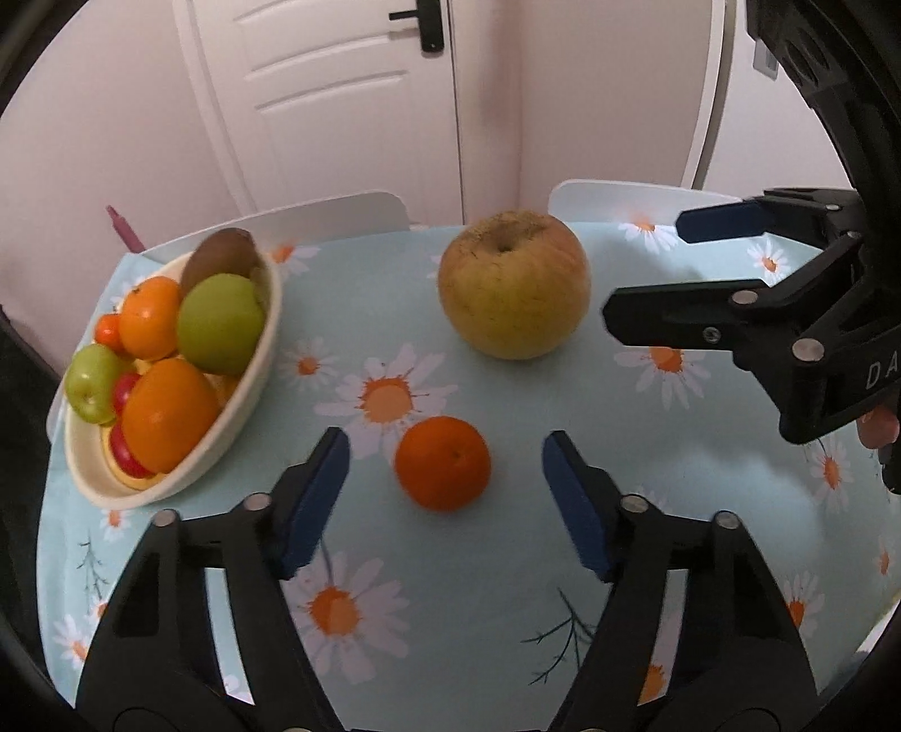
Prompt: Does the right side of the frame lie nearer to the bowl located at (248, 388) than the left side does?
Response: No.

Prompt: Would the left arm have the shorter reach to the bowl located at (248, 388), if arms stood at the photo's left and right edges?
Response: Yes.

